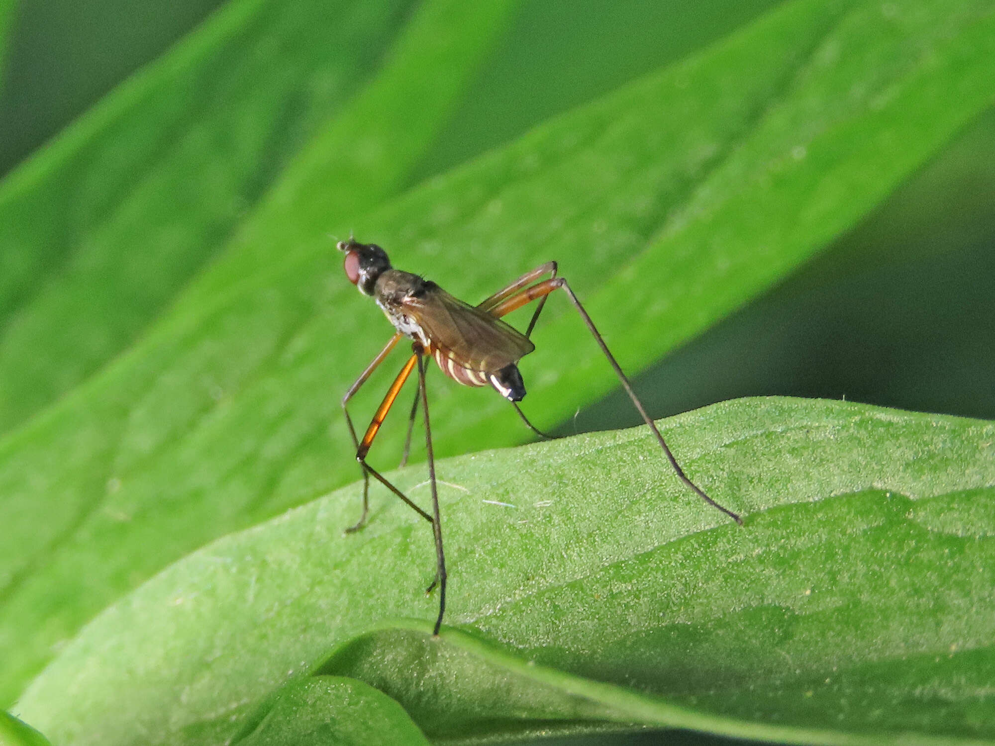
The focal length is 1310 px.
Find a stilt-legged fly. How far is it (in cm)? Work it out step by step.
Position in the image: (457, 358)
Endpoints: (338, 247), (741, 522)
Size in pixels = √((741 - 338)² + (522 - 247)²) = 488 px
Actual size ≈ 1.5 cm
Distance from the camera = focal length · actual size / size in pixels = 1310 · 1.5 / 488 = 4.0 cm
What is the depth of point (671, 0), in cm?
4.6
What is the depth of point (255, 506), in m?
0.04
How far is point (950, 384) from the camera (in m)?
0.04
